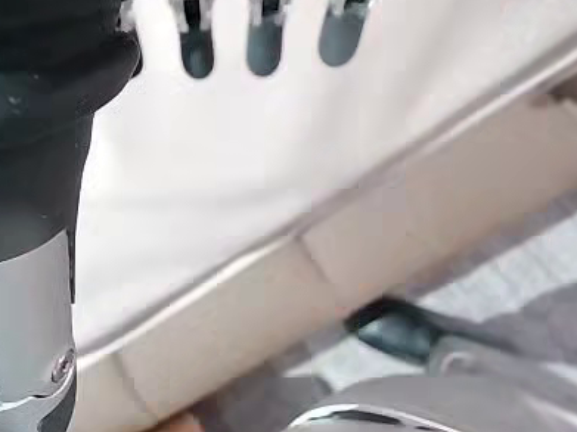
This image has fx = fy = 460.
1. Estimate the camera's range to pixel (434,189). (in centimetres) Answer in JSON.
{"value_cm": 32.5}
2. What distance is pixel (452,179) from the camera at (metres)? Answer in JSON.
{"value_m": 0.324}
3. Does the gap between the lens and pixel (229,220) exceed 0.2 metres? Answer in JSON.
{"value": true}
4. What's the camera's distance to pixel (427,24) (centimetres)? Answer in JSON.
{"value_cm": 28.8}
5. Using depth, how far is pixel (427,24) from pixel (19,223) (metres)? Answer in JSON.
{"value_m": 0.278}
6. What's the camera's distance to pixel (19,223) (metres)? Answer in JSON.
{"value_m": 0.063}
